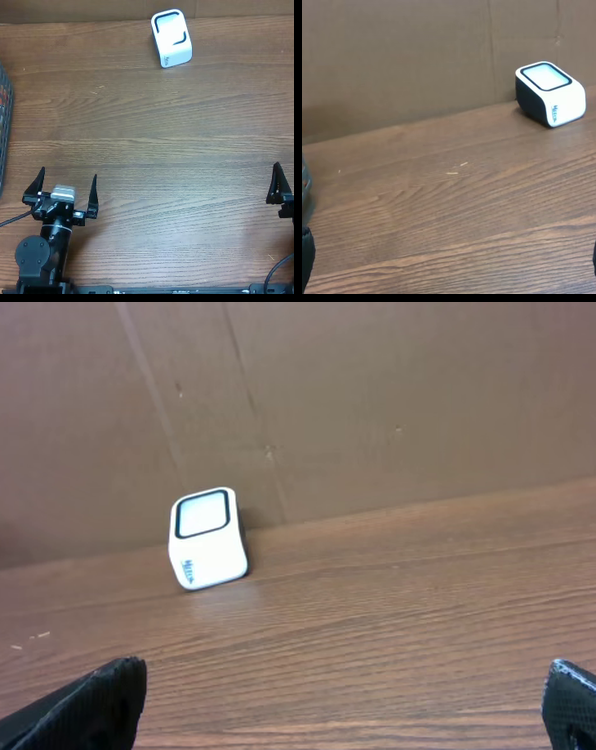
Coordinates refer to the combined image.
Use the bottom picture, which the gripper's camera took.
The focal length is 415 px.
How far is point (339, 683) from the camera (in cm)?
34.3
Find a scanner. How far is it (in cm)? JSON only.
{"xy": [207, 538], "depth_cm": 51.7}
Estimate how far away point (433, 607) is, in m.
0.406
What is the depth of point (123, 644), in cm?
45.8
